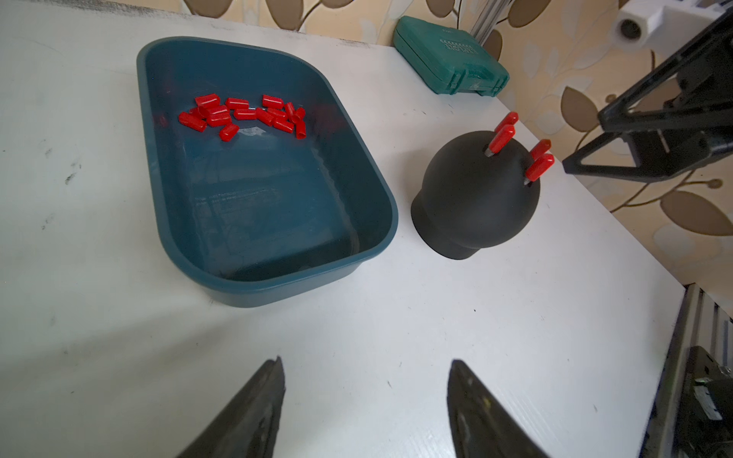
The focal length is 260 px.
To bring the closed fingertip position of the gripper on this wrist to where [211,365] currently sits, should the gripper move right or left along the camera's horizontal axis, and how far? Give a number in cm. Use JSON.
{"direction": "left", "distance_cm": 10.4}

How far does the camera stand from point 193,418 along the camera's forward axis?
6.10 inches

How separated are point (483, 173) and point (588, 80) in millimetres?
573

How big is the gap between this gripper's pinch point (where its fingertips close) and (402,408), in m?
0.135

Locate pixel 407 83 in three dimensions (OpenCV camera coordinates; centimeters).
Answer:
(8.2, -27.0, 51.0)

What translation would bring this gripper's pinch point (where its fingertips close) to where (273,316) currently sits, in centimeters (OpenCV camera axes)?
(-7.3, 1.4, 10.5)

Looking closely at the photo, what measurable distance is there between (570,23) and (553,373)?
70.3 centimetres

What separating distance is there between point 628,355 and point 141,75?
583 millimetres

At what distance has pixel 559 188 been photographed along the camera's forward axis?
1.667 feet

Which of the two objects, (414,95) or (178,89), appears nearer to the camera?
(178,89)

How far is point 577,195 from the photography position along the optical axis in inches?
20.50

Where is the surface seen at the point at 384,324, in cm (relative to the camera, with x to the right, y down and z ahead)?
(1.7, 8.1, 23.1)

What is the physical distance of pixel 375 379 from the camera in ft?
0.667

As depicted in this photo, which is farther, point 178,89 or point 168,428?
point 178,89

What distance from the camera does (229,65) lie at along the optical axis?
273 millimetres

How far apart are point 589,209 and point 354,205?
0.518m

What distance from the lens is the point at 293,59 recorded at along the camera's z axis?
292mm

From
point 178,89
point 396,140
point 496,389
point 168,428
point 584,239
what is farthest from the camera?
point 584,239

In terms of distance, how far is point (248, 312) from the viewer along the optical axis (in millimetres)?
195

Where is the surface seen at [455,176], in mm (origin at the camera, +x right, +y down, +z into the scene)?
(87, -47, 251)

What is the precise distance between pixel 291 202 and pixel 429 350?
188 mm

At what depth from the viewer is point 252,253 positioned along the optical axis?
0.724 ft

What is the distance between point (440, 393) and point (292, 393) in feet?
0.402

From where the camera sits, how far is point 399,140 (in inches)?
15.58

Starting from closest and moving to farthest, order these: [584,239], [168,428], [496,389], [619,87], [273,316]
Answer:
[168,428], [273,316], [496,389], [584,239], [619,87]

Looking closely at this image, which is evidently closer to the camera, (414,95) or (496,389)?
(496,389)

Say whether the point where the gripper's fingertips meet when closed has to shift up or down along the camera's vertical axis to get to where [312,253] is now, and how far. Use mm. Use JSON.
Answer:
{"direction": "up", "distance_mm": 28}
